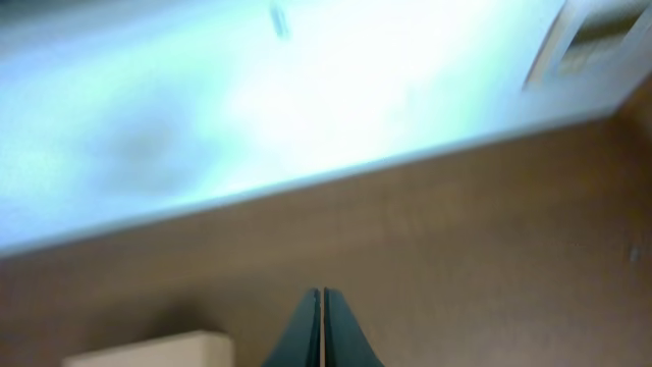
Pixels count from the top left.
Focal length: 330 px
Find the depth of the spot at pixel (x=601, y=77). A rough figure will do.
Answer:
~53 cm
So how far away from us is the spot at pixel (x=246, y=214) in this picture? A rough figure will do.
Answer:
~65 cm
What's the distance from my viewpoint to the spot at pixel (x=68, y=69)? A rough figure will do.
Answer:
~36 cm
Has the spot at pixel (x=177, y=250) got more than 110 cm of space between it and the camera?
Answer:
no
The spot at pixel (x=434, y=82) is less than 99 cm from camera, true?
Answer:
yes
